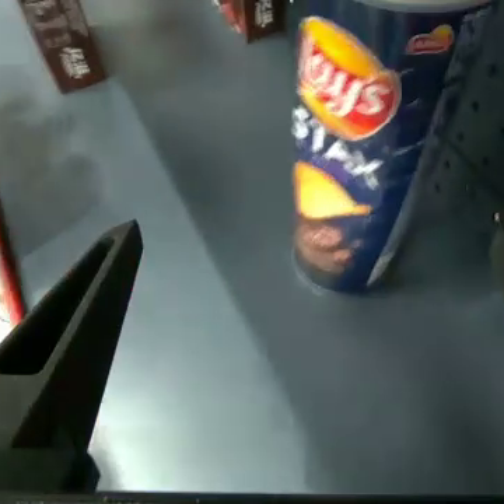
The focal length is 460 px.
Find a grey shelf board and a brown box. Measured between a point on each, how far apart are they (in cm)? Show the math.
Grey shelf board: pixel (291, 389), depth ≈ 28.0 cm
Brown box: pixel (55, 35), depth ≈ 37.6 cm
Offset in the image plane ≈ 32.6 cm
Depth offset = 37.6 − 28.0 = 9.6 cm
Straight-line distance = √(offset in the image plane² + depth offset²) = √(32.6² + 9.6²) = 34.0 cm
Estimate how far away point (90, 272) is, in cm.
10.0
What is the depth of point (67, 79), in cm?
40.6
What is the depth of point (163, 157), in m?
0.375
